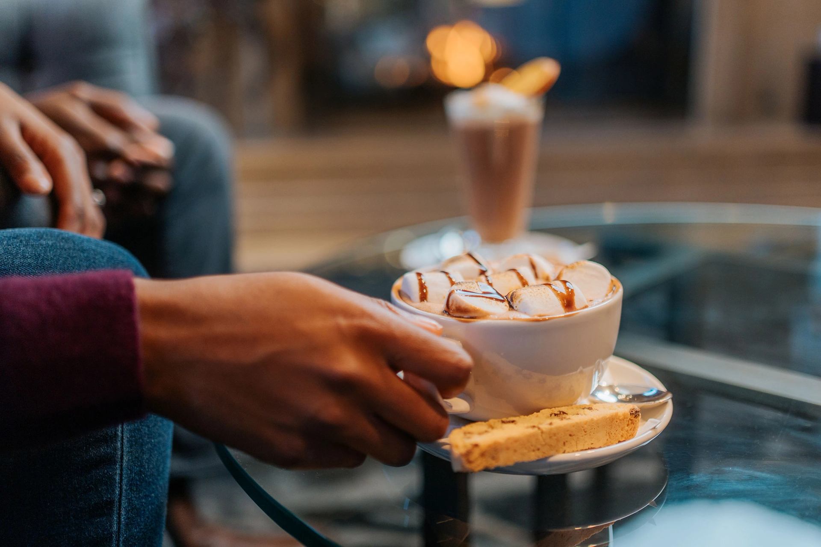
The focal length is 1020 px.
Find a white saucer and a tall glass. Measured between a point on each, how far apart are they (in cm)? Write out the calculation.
White saucer: pixel (586, 456), depth ≈ 49.6 cm
Tall glass: pixel (497, 165), depth ≈ 94.6 cm
Difference across the image ≈ 18.9 cm
Depth difference = 94.6 − 49.6 = 45.0 cm
Straight-line distance = √(difference across the image² + depth difference²) = √(18.9² + 45.0²) = 48.8 cm
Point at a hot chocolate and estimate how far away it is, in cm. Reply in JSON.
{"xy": [507, 287], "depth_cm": 55.0}
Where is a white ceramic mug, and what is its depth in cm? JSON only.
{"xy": [530, 357], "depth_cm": 51.7}
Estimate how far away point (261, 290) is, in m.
0.472
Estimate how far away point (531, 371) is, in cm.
52.0
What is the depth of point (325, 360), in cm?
46.4
